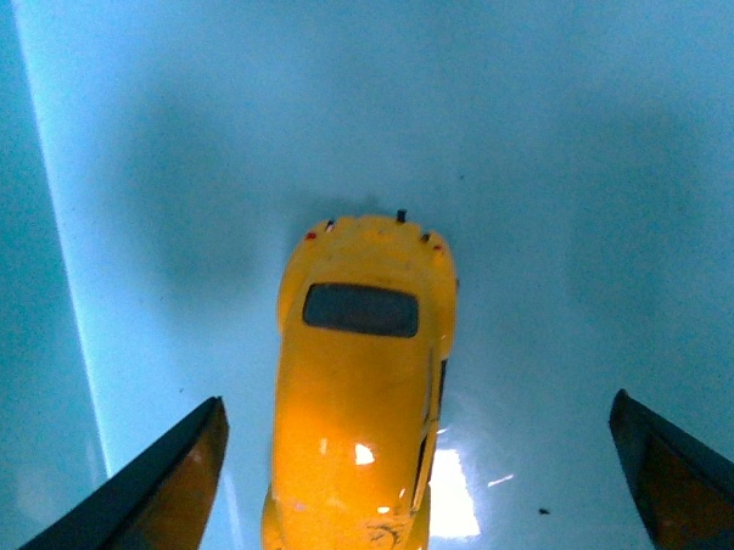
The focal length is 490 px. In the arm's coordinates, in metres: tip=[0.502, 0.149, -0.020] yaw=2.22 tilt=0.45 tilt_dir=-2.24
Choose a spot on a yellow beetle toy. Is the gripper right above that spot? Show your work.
Yellow beetle toy: pixel (362, 389)
Where the gripper would land: (409, 401)
Error right in the picture ≈ -0.009 m
Error up in the picture ≈ 0.003 m
Picture right, in the arm's axes = (cos(yaw), sin(yaw)) = (cos(2.22), sin(2.22)) = (-0.605, 0.797)
Picture up, in the arm's axes = (-sin(yaw), cos(yaw)) = (-0.797, -0.605)
Move = error right · picture right + error up · picture up = -0.009 · (-0.605, 0.797) + 0.003 · (-0.797, -0.605) = (0.003, -0.009) m
Goal = tip + move = (0.502, 0.149) + (0.003, -0.009) = (0.505, 0.140) m
Distance to move = √(0.003² + (-0.009)²) = 0.009 m
Lined up (within 0.02 m)? 0.009 < 0.02, so yes
